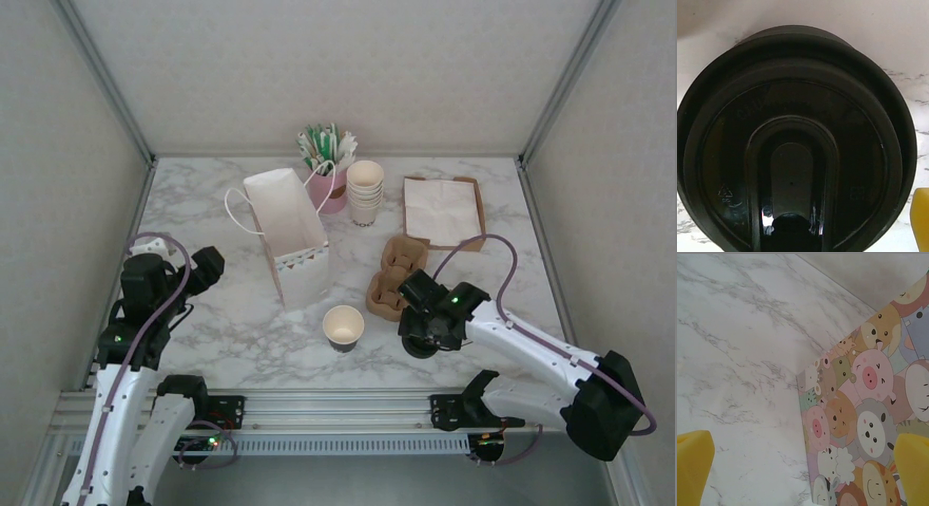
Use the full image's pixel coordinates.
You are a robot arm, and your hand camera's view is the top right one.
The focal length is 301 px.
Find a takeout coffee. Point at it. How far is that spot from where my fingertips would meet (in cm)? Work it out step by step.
Where the fingertips would meet: pixel (790, 200), depth ≈ 9.3 cm
Takeout coffee: pixel (792, 152), depth ≈ 9.4 cm
Ahead = object depth - fingertip depth = 9.4 - 9.3 = 0.1 cm
Right of the fingertips ≈ 0.1 cm
Down from the fingertips ≈ -1.5 cm
Distance = √(ahead² + right² + down²) = √(0.1² + 0.1² + (-1.5)²) = 1.5 cm
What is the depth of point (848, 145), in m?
0.096
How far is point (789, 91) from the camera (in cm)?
9.3
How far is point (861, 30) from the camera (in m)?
0.143
